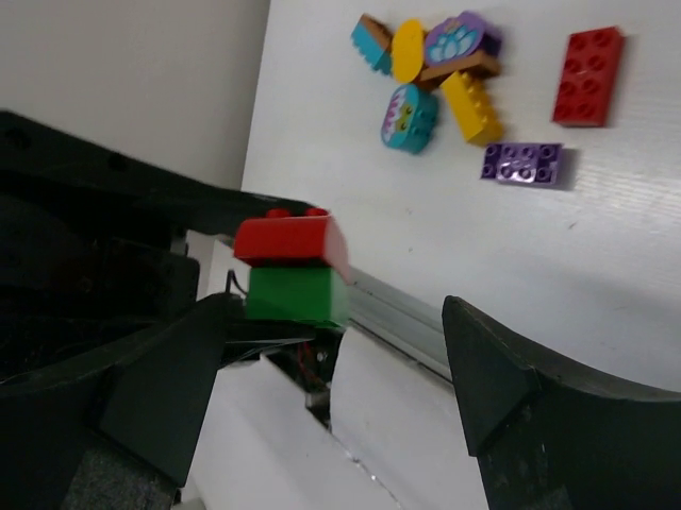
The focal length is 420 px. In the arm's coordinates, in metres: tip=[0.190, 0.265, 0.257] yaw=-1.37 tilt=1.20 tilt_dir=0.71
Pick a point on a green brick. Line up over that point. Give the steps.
Green brick: pixel (301, 294)
Going straight down, the gripper lands at: (333, 305)
Gap right in the image ≈ -0.009 m
Gap up in the image ≈ 0.003 m
Image right, in the arm's axes = (cos(yaw), sin(yaw)) = (cos(-1.37), sin(-1.37)) = (0.199, -0.980)
Image up, in the arm's axes = (-sin(yaw), cos(yaw)) = (0.980, 0.199)
Move = gap right × image right + gap up × image up = -0.009 × (0.199, -0.980) + 0.003 × (0.980, 0.199) = (0.001, 0.009) m
Goal = tip + move = (0.190, 0.265) + (0.001, 0.009) = (0.191, 0.274) m
Length of the move = √(0.001² + 0.009²) = 0.009 m
Lined up already (within 0.02 m)? 0.009 < 0.02, so yes
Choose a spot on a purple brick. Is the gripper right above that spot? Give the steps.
Purple brick: pixel (528, 164)
Going straight down, the gripper lands at: (333, 305)
Gap right in the image ≈ -0.041 m (measured parallel to the ground, though from here the point appears right of the landing spot)
Gap up in the image ≈ 0.100 m
Image right, in the arm's axes = (cos(yaw), sin(yaw)) = (cos(-1.37), sin(-1.37)) = (0.199, -0.980)
Image up, in the arm's axes = (-sin(yaw), cos(yaw)) = (0.980, 0.199)
Move = gap right × image right + gap up × image up = -0.041 × (0.199, -0.980) + 0.100 × (0.980, 0.199) = (0.090, 0.060) m
Goal = tip + move = (0.190, 0.265) + (0.090, 0.060) = (0.280, 0.325) m
Length of the move = √(0.090² + 0.060²) = 0.108 m
Lined up (within 0.02 m)? 0.108 ≥ 0.02, so no
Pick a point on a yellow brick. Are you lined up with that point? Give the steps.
Yellow brick: pixel (464, 92)
Going straight down, the gripper lands at: (333, 305)
Gap right in the image ≈ -0.086 m (measured parallel to the ground, though from here the point appears right of the landing spot)
Gap up in the image ≈ 0.170 m
Image right, in the arm's axes = (cos(yaw), sin(yaw)) = (cos(-1.37), sin(-1.37)) = (0.199, -0.980)
Image up, in the arm's axes = (-sin(yaw), cos(yaw)) = (0.980, 0.199)
Move = gap right × image right + gap up × image up = -0.086 × (0.199, -0.980) + 0.170 × (0.980, 0.199) = (0.149, 0.118) m
Goal = tip + move = (0.190, 0.265) + (0.149, 0.118) = (0.339, 0.383) m
Length of the move = √(0.149² + 0.118²) = 0.190 m
Lined up (within 0.02 m)? 0.190 ≥ 0.02, so no
